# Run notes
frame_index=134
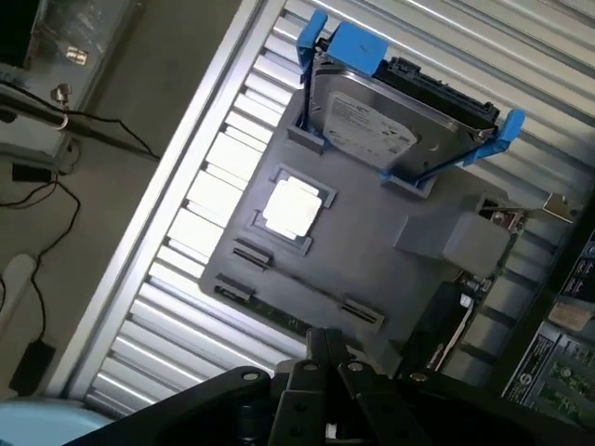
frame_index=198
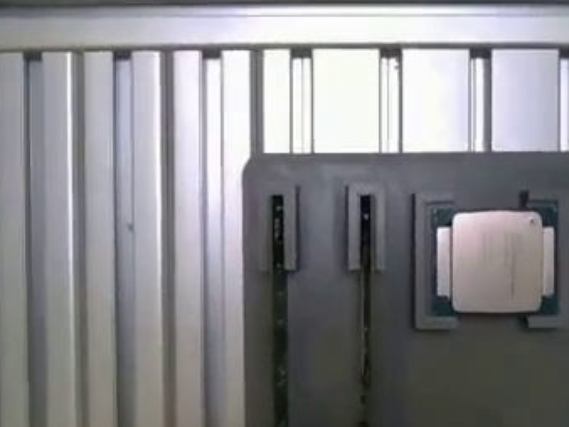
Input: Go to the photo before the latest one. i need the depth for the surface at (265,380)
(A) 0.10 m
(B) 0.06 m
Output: A
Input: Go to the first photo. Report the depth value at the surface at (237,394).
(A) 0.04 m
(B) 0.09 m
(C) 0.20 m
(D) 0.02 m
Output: B
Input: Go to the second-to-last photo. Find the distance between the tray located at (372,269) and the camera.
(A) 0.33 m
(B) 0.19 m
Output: A
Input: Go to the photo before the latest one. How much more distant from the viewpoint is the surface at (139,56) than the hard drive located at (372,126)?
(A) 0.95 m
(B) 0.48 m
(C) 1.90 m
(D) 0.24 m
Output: A
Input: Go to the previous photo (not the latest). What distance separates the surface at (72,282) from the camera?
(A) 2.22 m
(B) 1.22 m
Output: B
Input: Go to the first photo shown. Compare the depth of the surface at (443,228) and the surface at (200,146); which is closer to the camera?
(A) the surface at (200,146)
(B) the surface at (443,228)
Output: B
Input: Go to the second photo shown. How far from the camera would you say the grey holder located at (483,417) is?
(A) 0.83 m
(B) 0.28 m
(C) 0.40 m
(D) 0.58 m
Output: B
